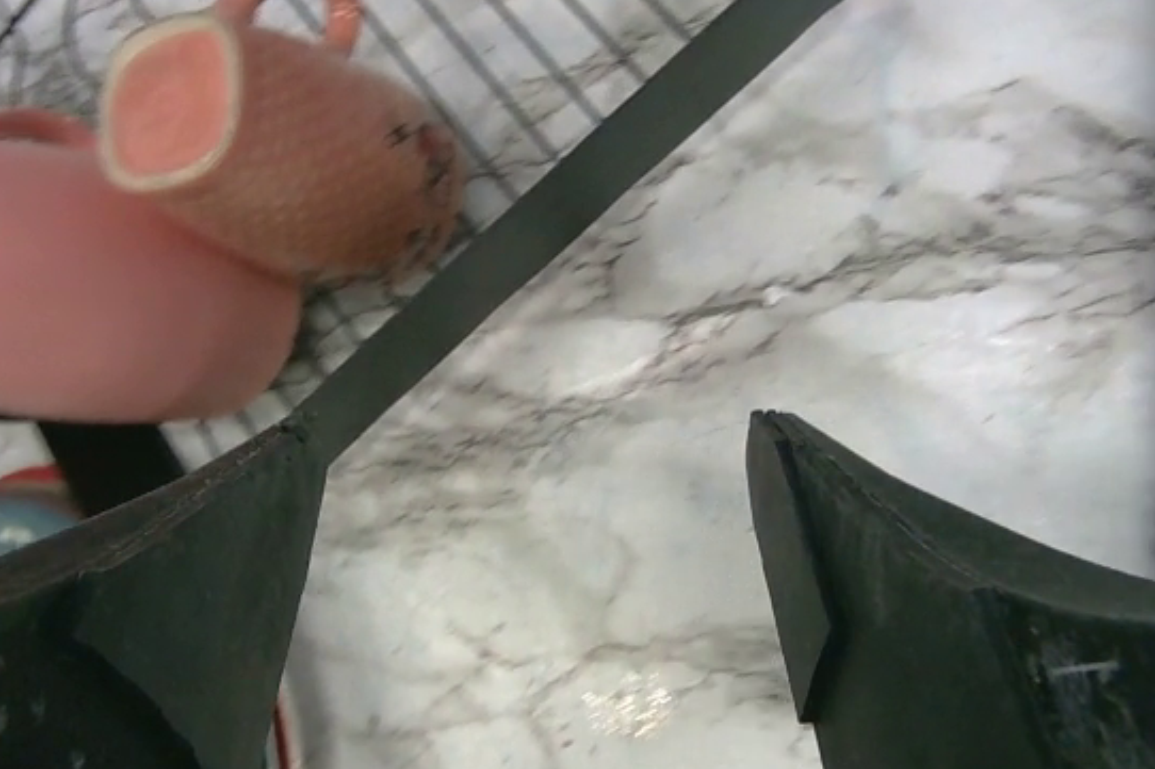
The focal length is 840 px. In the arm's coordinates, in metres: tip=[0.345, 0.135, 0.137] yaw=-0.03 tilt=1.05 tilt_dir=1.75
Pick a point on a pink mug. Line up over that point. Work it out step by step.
Pink mug: pixel (301, 160)
Going straight down, the gripper lands at: (690, 442)
Error right in the image ≈ -0.072 m
Error up in the image ≈ 0.069 m
Image right, in the arm's axes = (cos(yaw), sin(yaw)) = (cos(-0.03), sin(-0.03)) = (1.000, -0.030)
Image up, in the arm's axes = (-sin(yaw), cos(yaw)) = (0.030, 1.000)
Move = error right * image right + error up * image up = -0.072 * (1.000, -0.030) + 0.069 * (0.030, 1.000) = (-0.070, 0.071) m
Target = tip + move = (0.345, 0.135) + (-0.070, 0.071) = (0.275, 0.206) m
Length of the move = sqrt((-0.070)^2 + 0.071^2) = 0.100 m
Lined up before moving (within 0.02 m)? 0.100 >= 0.02, so no
